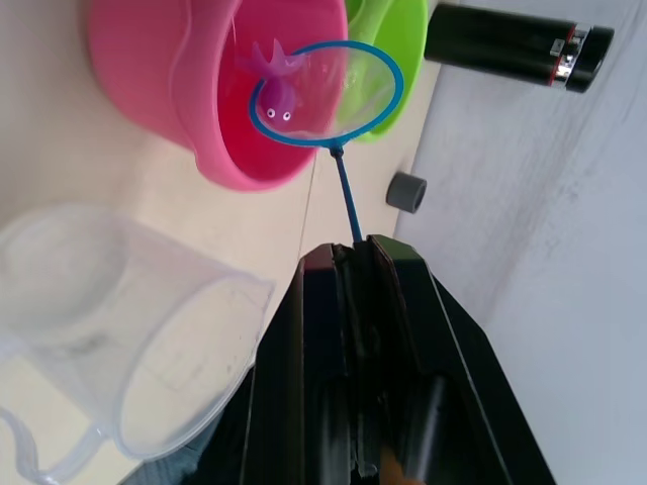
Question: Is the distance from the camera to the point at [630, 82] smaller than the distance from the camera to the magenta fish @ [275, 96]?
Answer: nope

